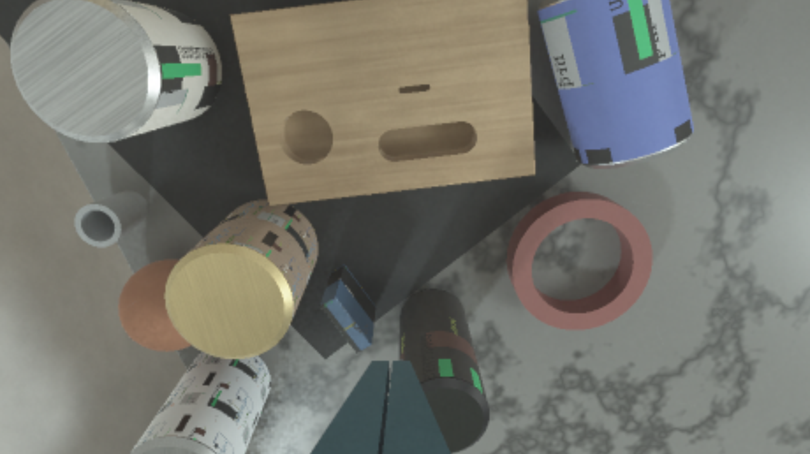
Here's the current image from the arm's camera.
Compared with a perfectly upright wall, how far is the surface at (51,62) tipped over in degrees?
Around 90°
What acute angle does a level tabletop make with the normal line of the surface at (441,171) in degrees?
Around 90°
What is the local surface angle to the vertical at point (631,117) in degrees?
Around 74°
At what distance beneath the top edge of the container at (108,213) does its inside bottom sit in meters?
Around 0.04 m
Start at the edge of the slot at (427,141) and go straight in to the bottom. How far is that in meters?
Around 0.02 m
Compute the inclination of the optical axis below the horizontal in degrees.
Around 73°
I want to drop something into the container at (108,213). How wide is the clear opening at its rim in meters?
Around 0.02 m
